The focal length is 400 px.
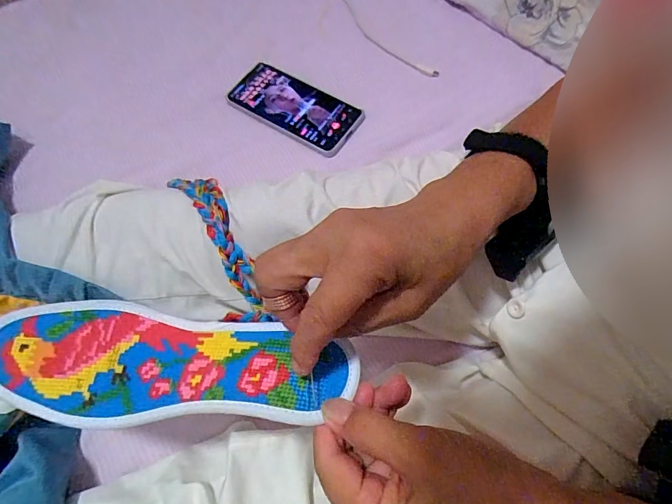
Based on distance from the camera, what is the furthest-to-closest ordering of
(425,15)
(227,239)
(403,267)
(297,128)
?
(425,15), (297,128), (227,239), (403,267)

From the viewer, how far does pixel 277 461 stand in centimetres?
26.9

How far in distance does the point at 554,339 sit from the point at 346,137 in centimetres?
31.9

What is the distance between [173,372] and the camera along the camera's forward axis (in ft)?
0.821

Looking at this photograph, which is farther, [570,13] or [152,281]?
[570,13]

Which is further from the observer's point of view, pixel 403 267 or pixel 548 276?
pixel 548 276

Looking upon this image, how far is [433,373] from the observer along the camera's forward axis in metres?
0.343

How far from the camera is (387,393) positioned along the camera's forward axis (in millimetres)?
225

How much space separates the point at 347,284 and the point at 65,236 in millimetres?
322

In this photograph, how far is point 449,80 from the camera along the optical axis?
0.514 meters

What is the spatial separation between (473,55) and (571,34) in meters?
0.122

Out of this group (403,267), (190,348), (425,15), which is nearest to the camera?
(403,267)

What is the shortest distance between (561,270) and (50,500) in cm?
41.1

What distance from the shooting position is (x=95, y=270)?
37.4 cm

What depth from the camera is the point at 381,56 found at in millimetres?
532

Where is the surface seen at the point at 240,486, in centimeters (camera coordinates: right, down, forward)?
(-6.3, 15.5, 25.9)

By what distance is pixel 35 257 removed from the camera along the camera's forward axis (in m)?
0.383

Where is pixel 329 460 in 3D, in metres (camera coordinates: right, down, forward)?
(-0.003, 0.110, 0.204)

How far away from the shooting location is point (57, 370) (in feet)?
0.864

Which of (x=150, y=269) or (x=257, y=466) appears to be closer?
(x=257, y=466)

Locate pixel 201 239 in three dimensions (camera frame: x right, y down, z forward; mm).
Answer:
(-118, -10, 359)

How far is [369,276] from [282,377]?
90mm

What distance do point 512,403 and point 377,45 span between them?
46.8cm
